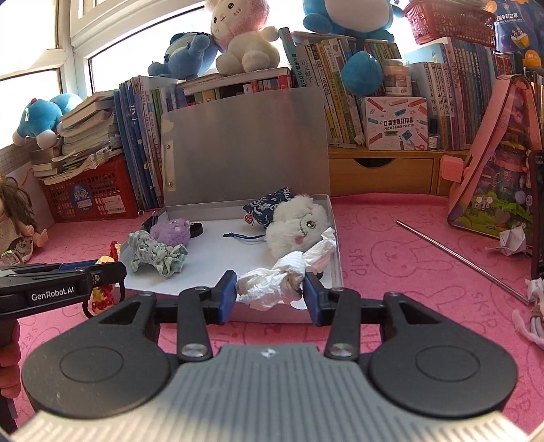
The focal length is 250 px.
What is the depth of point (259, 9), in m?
0.387
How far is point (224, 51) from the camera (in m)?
0.480
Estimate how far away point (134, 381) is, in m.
0.040
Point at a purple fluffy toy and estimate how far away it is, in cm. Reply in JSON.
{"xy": [172, 232], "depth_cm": 34.4}
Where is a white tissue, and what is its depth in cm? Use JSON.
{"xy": [261, 287], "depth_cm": 12.7}
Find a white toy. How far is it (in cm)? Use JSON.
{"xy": [299, 223], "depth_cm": 30.1}
